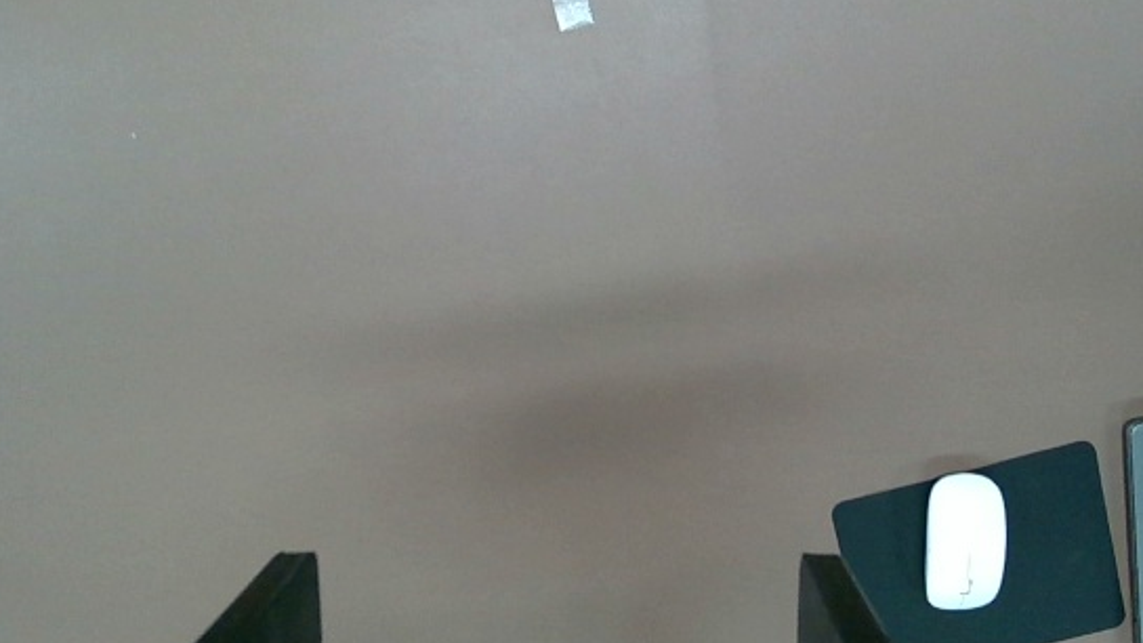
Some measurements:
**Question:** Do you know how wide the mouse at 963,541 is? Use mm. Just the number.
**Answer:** 58

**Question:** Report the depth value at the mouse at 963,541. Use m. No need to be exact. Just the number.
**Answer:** 0.61

